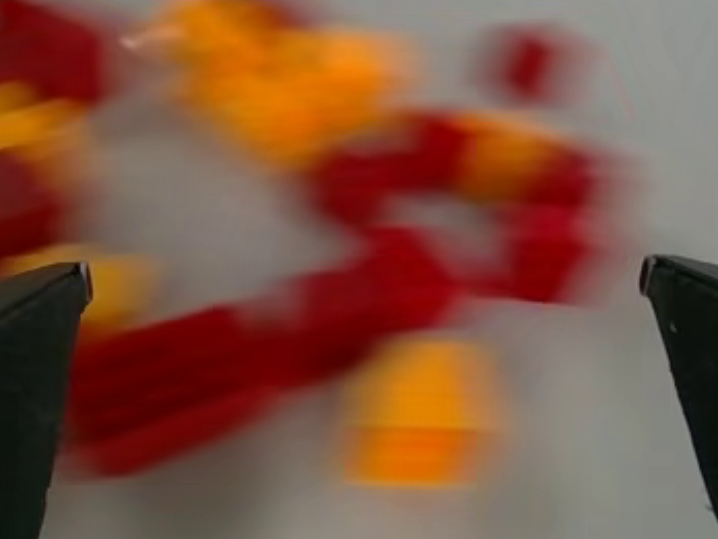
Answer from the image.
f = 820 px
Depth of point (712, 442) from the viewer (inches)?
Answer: 3.5
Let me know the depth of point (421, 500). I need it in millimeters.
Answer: 227
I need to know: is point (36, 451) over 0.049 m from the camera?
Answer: Yes.
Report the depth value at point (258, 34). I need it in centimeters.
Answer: 30.8
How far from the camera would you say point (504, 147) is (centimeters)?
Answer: 29.5
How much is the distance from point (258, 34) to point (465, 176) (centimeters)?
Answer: 9.6
